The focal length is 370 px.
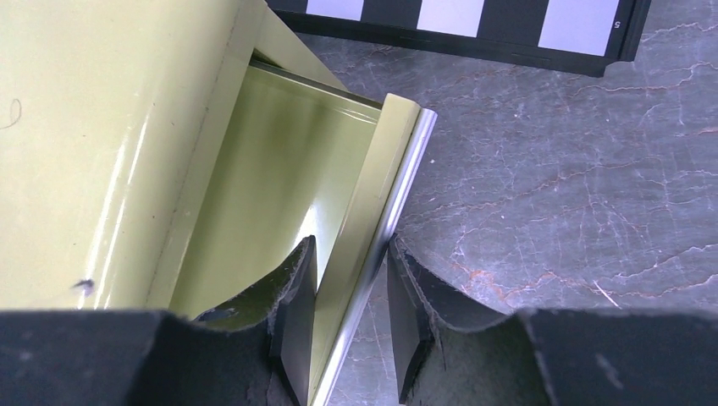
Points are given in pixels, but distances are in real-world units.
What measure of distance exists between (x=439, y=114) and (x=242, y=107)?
146 millimetres

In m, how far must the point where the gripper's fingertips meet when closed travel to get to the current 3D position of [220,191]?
0.071

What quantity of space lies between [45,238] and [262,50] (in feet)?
0.304

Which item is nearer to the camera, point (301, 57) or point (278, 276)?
point (278, 276)

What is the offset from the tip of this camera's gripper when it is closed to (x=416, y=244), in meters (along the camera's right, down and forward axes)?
(0.046, 0.013, 0.120)

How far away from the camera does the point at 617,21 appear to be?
0.202 meters

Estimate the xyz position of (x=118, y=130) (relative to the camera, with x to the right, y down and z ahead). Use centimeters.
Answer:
(-6.6, -2.0, 10.0)

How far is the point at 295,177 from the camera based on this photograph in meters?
0.163

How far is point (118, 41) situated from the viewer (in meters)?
0.096

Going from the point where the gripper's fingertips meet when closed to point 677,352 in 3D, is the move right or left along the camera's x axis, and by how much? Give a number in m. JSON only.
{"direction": "right", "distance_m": 0.030}

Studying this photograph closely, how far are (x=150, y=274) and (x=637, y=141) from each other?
0.286 metres

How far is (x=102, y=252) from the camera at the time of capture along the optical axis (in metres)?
0.106

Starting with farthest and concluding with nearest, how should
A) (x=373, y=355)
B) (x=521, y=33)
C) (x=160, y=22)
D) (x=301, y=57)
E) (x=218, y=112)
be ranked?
(x=373, y=355) > (x=521, y=33) > (x=301, y=57) > (x=218, y=112) > (x=160, y=22)

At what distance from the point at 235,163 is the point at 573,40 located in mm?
198

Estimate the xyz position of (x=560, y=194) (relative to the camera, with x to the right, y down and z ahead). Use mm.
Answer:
(140, -6, 250)

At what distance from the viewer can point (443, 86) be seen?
257 mm

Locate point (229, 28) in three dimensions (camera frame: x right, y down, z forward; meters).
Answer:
(-0.038, -0.053, 0.110)

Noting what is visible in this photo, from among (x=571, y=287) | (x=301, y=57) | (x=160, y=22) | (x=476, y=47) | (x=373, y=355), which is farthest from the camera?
(x=373, y=355)

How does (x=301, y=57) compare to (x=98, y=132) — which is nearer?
(x=98, y=132)

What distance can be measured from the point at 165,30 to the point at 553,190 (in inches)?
9.60

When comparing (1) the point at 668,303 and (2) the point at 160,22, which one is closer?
(2) the point at 160,22

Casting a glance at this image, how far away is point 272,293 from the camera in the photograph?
8.7 centimetres

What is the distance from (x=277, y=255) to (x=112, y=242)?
74 mm

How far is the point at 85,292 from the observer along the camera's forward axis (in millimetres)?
107

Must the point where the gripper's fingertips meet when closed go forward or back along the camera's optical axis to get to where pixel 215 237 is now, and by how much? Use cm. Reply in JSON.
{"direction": "forward", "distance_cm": 2.7}

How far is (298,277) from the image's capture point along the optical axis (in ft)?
0.328

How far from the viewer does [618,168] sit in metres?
0.242
